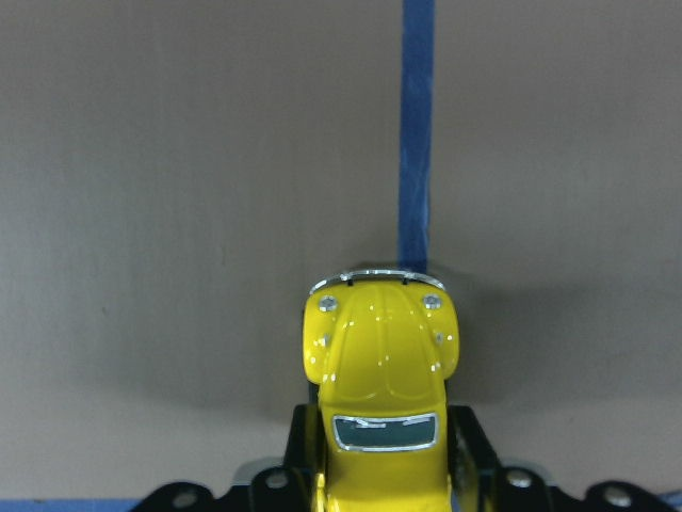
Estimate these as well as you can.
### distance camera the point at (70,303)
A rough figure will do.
Close to 16 cm.

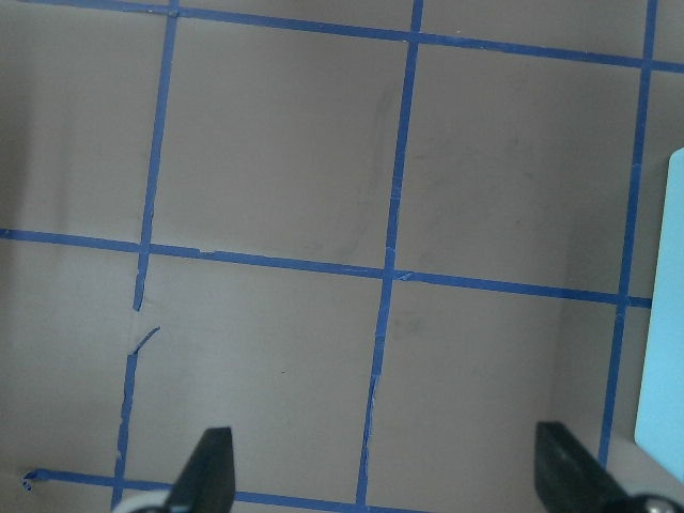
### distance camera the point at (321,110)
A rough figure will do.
Close to 49 cm.

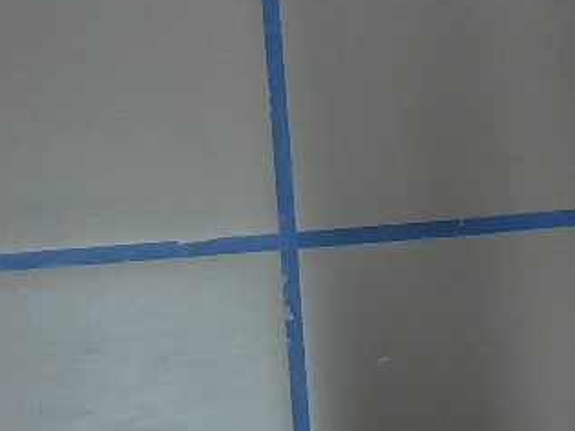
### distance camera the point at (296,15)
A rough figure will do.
Close to 49 cm.

